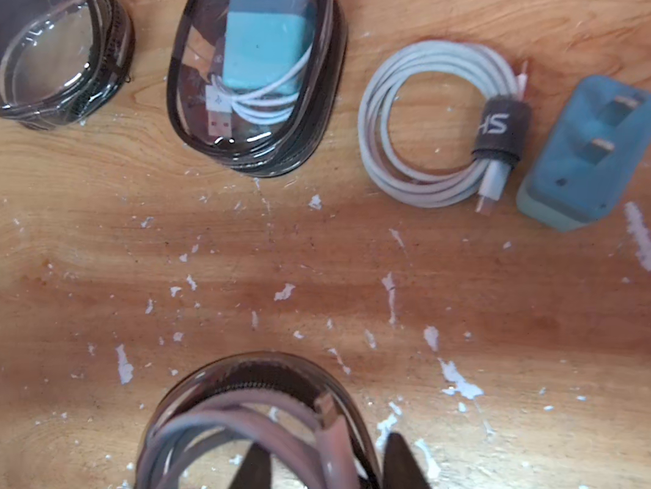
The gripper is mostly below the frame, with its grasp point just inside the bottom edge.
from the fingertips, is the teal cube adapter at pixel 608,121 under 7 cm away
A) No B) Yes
A
